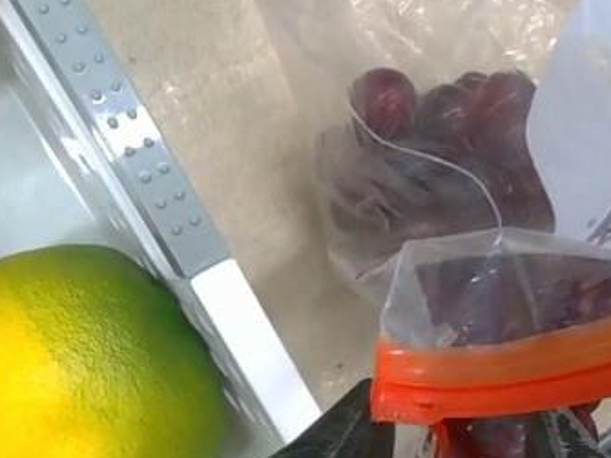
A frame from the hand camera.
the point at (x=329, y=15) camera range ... 11.0in
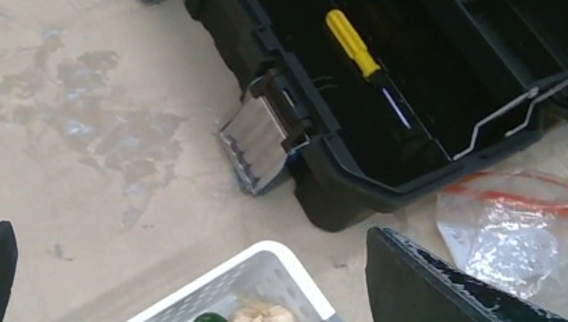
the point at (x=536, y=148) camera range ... 26.1in
